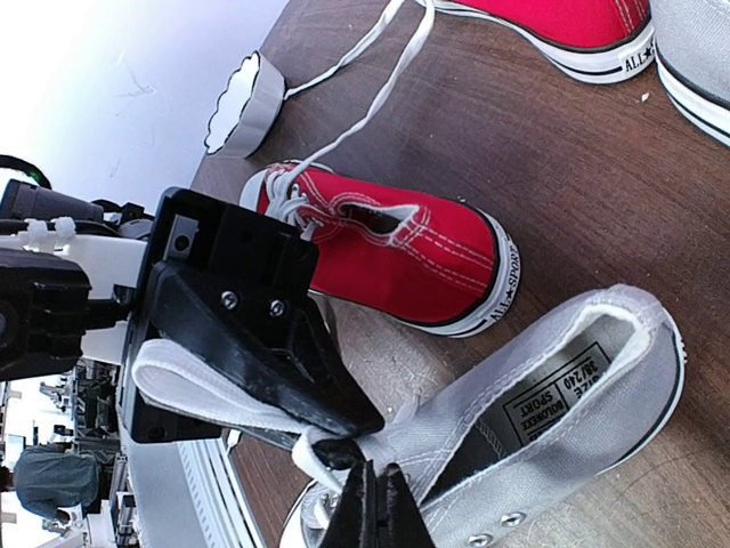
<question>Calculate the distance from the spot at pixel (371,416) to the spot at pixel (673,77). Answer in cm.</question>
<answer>16.7 cm</answer>
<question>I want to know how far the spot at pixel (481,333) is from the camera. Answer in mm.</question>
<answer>183 mm</answer>
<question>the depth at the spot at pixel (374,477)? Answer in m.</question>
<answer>0.082 m</answer>
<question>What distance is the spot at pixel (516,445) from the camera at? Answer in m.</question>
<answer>0.134 m</answer>
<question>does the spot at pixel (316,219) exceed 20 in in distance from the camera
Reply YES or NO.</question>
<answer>NO</answer>
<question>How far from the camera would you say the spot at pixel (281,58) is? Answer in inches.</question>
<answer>18.1 in</answer>
